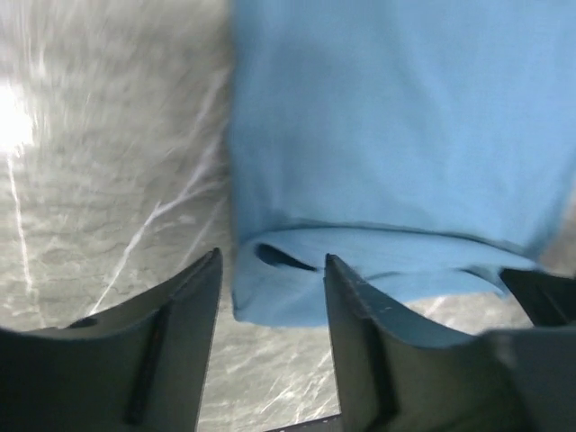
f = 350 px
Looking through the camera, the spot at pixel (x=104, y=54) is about 14 cm away.
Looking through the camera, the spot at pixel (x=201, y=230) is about 19 cm away.
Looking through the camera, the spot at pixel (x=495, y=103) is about 25 cm away.
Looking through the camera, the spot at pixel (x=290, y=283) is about 24 cm away.
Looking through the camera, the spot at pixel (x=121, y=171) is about 16 cm away.
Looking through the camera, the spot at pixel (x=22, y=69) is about 13 cm away.
